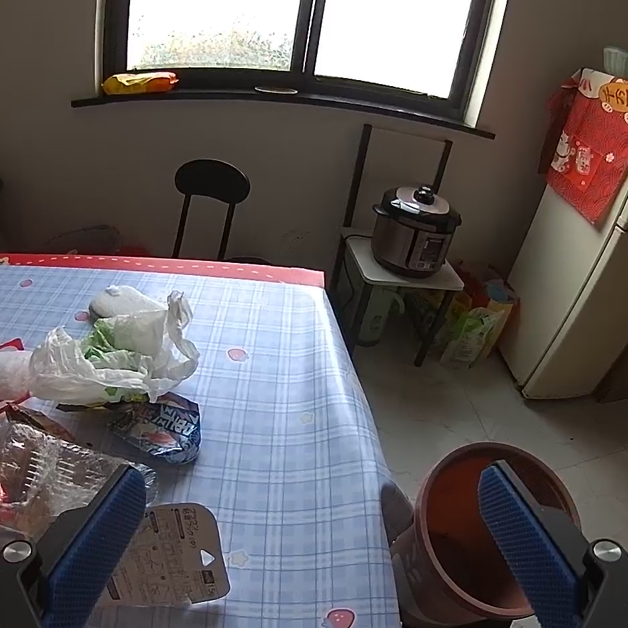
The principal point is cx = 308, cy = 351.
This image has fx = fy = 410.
### Camera-frame coordinates of the blue wrapper (x forward, y left, z up), in cm?
(43.7, 16.3, -9.2)

### Estimate the offset from the camera to the rice cooker in cm, expressed along x forward, y left, z up.
(122.8, -34.1, 38.9)

